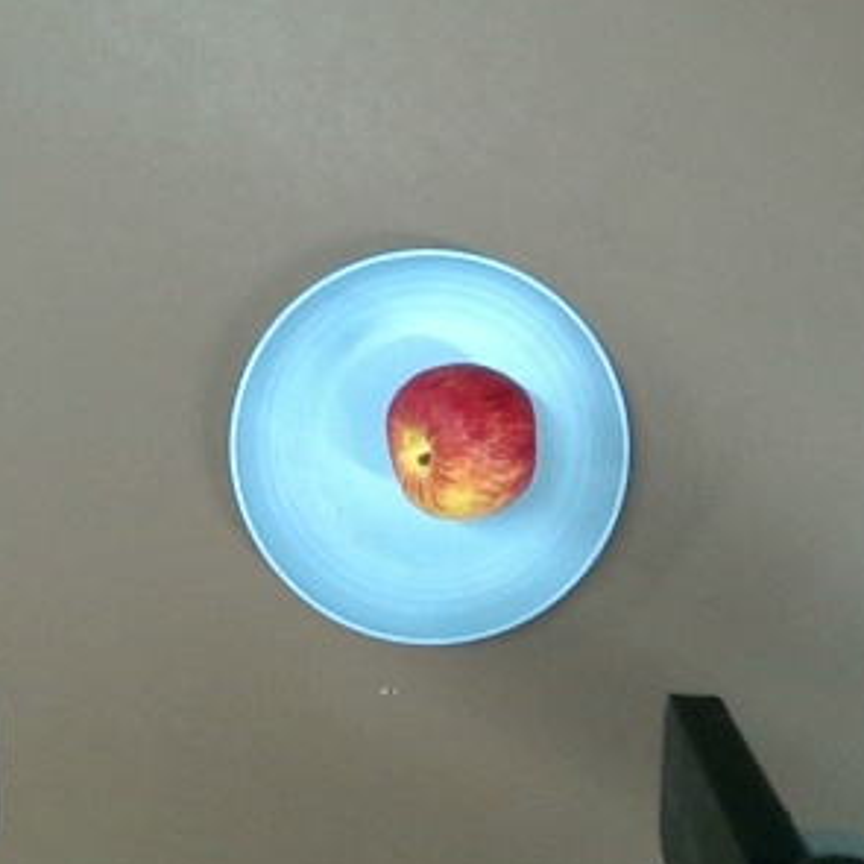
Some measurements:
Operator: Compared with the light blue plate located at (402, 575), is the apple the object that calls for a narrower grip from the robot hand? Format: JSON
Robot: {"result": "yes"}
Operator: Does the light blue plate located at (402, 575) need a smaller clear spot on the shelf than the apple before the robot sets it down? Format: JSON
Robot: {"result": "no"}
